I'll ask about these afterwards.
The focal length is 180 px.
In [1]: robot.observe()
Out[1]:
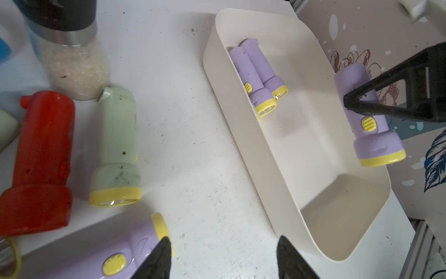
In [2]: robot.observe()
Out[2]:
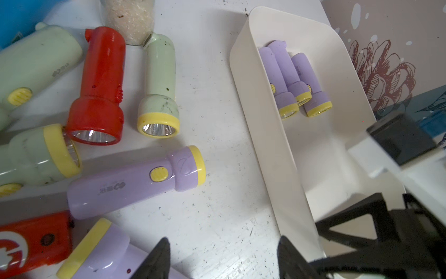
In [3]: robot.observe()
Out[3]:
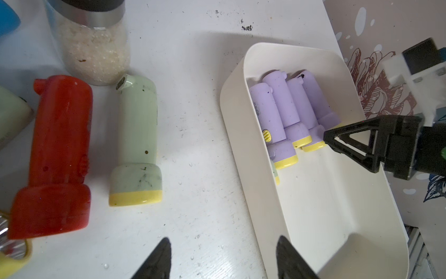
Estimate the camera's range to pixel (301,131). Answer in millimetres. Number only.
273
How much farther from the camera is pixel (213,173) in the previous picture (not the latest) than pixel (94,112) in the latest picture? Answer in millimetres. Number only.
59
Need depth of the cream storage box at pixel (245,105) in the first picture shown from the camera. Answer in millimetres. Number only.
234
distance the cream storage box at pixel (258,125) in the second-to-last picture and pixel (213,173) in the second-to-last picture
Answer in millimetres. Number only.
90
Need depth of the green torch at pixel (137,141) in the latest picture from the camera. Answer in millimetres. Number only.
166
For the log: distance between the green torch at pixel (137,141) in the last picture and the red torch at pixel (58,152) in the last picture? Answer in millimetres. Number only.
57
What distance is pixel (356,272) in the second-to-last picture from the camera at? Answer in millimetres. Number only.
134
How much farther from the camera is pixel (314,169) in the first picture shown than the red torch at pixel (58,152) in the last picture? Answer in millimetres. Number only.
220
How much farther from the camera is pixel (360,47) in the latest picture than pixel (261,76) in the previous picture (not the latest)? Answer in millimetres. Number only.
297
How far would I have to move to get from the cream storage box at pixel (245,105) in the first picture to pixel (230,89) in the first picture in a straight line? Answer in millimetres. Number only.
36
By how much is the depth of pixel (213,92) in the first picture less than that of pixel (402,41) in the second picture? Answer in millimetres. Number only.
177
